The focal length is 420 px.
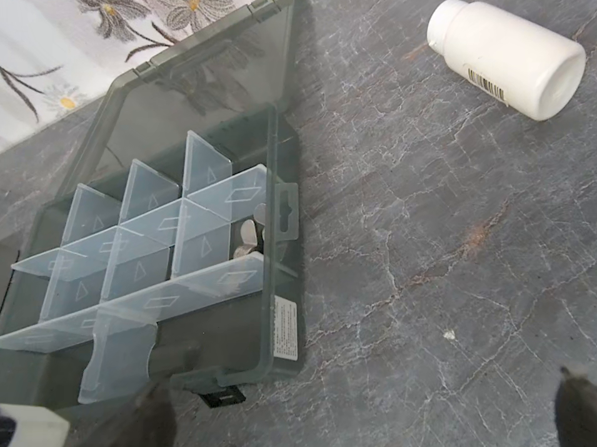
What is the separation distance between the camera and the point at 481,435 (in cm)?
22.7

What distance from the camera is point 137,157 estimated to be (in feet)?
1.705

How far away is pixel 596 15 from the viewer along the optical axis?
258mm

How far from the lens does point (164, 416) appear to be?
111 mm

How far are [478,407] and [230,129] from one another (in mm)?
271

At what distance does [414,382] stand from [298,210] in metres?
0.150

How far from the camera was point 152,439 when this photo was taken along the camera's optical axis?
102 millimetres

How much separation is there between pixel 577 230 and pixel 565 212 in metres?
0.012

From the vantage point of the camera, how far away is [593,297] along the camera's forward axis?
214mm

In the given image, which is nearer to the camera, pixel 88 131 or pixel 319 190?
pixel 319 190

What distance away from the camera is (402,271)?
0.282 m

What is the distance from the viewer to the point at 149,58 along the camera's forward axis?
0.629m

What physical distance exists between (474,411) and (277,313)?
12.7 centimetres

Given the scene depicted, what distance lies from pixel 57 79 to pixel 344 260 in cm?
57.4

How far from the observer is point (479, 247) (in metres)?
0.257

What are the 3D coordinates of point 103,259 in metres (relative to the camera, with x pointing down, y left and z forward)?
(0.029, 0.183, 0.446)

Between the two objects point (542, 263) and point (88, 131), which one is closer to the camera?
point (542, 263)

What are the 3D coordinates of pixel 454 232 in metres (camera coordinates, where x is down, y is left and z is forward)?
(0.005, -0.104, 0.270)

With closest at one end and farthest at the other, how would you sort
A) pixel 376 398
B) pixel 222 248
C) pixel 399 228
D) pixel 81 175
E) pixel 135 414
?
pixel 135 414 → pixel 376 398 → pixel 399 228 → pixel 222 248 → pixel 81 175

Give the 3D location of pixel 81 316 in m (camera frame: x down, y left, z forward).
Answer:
(0.065, 0.166, 0.371)

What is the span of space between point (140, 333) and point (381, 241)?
21.3 centimetres

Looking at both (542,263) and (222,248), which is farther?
(222,248)

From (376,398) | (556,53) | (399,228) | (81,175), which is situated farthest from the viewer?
(81,175)
